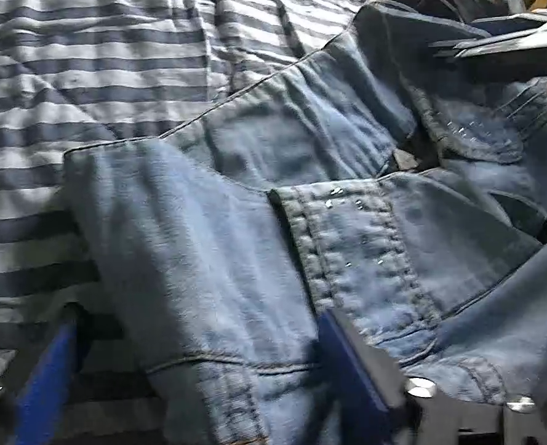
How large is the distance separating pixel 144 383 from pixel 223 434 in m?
0.057

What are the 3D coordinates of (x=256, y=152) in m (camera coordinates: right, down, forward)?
(-0.007, -0.029, 0.154)

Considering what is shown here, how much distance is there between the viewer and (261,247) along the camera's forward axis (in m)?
0.126

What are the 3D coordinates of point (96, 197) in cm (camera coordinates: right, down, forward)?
(-5.3, -0.7, 10.6)

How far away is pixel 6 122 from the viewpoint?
0.449 feet

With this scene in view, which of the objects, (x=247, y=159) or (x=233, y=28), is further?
(x=233, y=28)

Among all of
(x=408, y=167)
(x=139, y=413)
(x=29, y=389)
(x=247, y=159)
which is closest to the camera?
(x=29, y=389)

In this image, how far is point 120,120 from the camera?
163mm

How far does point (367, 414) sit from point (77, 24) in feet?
0.749

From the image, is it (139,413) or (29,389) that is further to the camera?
(139,413)

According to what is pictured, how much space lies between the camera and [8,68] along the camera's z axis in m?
0.147

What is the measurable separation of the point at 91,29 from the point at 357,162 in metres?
0.164

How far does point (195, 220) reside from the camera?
0.111 meters

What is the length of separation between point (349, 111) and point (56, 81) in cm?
14.9

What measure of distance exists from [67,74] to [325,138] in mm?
132

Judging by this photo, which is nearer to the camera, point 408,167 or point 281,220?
point 281,220

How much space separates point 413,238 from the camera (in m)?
0.157

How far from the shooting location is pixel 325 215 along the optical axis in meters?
0.141

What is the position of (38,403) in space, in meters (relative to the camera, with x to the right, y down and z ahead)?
(-0.048, 0.040, 0.063)

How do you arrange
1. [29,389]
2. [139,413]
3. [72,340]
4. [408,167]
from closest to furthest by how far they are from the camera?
[29,389]
[72,340]
[139,413]
[408,167]

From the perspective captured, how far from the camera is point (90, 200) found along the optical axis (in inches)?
4.19

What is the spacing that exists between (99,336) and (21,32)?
6.72 inches

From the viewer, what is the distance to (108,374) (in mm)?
120
